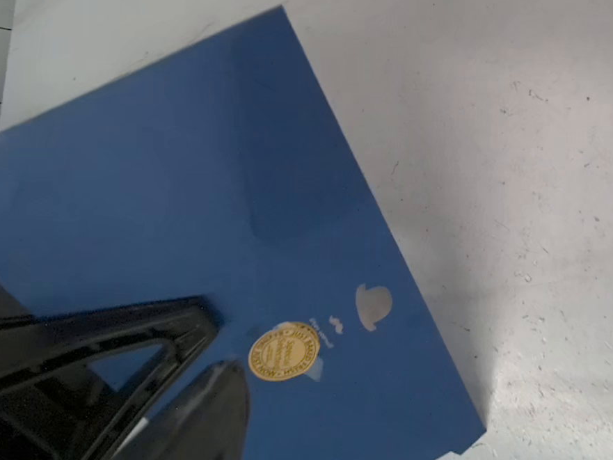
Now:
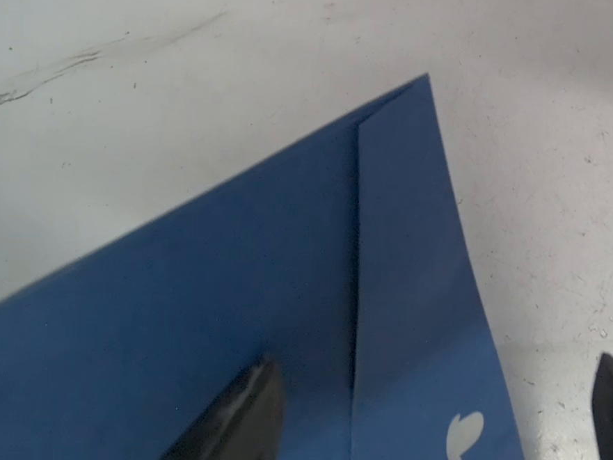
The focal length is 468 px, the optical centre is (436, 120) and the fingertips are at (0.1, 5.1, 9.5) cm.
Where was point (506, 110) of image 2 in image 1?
[430, 74]
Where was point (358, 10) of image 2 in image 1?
[306, 2]
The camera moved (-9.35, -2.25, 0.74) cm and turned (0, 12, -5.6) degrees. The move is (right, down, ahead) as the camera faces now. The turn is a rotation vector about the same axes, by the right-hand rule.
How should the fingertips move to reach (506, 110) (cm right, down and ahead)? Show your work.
Match in image 1: (430, 74)
Lens distortion: small
With the camera's turn undone = (430, 74) rotated by (0, -12, 5.6) degrees = (335, 68)
Parallax in x = 335 - 506 = -171 px
Pixels from centre = 335 - 436 = -101 px
Depth = (focal length × move right - pixels from centre × move ahead) / parallax = (468 × (-9.35) - (-101) × 0.74) / (-171) = (-4375.8 - (-74.74)) / (-171) = -4301.06 / (-171) = 25.2 cm
Right of the camera = (x - centre x) × depth / focal length = (506 - 436) × 25.2 / 468 = 3.8 cm
Down from the camera = (y - centre y) × depth / focal length = (110 - 120) × 25.2 / 468 = -0.5 cm
From the fingertips = (right, down, depth) - fingertips = (3.8, -0.5, 25.2) - (0.1, 5.1, 9.5) = (3.7, -5.6, 15.7) cm
Is that point where the fingertips would close? no
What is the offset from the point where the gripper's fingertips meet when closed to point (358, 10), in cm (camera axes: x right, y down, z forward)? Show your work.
Match in image 1: (306, 2)
Lens distortion: small
With the camera's turn undone = (306, 2) rotated by (0, -12, 5.6) degrees = (206, -26)
Parallax in x = 206 - 358 = -152 px
Pixels from centre = 206 - 436 = -230 px
Depth = (focal length × move right - pixels from centre × move ahead) / parallax = (468 × (-9.35) - (-230) × 0.74) / (-152) = (-4375.8 - (-170.2)) / (-152) = -4205.6 / (-152) = 27.7 cm
Right of the camera ≈ -4.6 cm
Down from the camera ≈ -6.1 cm
From the fingertips = (right, down, depth) - fingertips = (-4.6, -6.1, 27.7) - (0.1, 5.1, 9.5) = (-4.7, -11.2, 18.2) cm
Is that point where the fingertips would close? no
